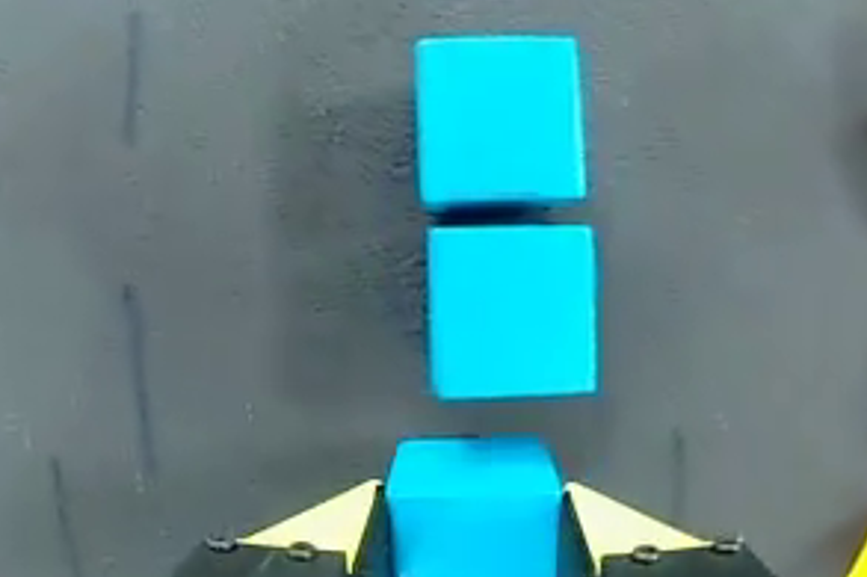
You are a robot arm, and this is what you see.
[request] Scanning the photo from top to bottom, which of the small light-blue plastic-looking cube at pixel (498,96) or the blue cube at pixel (513,288) would you reach last?
[reply] the blue cube
[request] After applying np.flipud to the image, which would appear lower, the blue cube at pixel (513,288) or the small light-blue plastic-looking cube at pixel (498,96)?
[reply] the small light-blue plastic-looking cube
